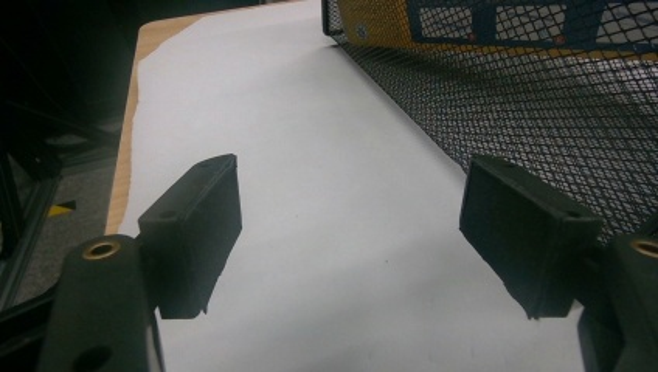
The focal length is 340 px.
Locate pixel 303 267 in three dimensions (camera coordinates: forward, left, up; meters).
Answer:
(0.160, 0.012, -0.038)

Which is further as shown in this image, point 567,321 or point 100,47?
point 100,47

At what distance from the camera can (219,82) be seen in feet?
0.961

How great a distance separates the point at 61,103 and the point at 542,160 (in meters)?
1.555

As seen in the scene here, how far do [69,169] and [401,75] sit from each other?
1.400 m

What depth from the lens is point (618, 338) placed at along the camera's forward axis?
64 mm

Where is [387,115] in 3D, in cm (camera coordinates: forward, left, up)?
(25.0, -4.3, 5.3)

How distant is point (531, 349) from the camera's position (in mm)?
129

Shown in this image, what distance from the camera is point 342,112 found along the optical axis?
0.833ft

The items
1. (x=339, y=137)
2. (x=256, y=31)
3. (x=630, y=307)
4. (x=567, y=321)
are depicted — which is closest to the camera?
(x=630, y=307)

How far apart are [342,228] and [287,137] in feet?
0.290

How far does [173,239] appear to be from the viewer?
72mm

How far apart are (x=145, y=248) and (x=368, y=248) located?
4.39 inches

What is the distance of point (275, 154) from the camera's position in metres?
0.221

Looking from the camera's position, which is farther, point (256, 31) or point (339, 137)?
point (256, 31)

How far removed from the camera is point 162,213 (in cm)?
7.4

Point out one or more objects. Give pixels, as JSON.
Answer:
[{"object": "mesh holder", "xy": [526, 99]}]

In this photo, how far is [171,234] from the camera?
2.84 inches
